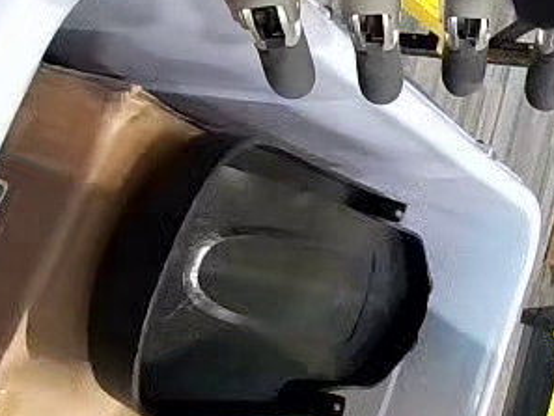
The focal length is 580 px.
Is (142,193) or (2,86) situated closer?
(2,86)

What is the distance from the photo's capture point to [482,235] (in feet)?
1.45

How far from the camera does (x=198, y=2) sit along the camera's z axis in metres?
0.23

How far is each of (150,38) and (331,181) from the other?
0.11m

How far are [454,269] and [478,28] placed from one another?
329 millimetres

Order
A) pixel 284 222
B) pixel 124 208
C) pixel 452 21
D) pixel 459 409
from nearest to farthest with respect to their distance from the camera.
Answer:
pixel 452 21 → pixel 124 208 → pixel 284 222 → pixel 459 409

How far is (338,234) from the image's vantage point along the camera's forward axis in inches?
14.05

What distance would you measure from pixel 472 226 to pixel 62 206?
0.30 meters

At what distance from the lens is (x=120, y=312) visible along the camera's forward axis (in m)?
0.25

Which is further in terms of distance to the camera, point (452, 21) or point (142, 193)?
point (142, 193)

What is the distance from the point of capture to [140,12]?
0.823 ft

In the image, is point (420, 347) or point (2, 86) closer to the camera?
point (2, 86)

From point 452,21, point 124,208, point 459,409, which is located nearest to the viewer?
point 452,21

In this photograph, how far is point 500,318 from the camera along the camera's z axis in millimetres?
436

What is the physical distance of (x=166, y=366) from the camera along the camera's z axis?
288 mm

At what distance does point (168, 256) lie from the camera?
24.2cm

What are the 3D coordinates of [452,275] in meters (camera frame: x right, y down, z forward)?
(0.140, 0.055, 0.453)

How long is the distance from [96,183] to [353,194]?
144mm

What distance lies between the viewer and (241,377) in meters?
0.33

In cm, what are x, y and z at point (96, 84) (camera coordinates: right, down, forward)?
(-7.0, -4.9, 25.9)

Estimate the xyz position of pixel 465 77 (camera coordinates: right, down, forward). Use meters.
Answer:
(0.057, -0.040, 0.170)

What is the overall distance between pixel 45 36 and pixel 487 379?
391 millimetres
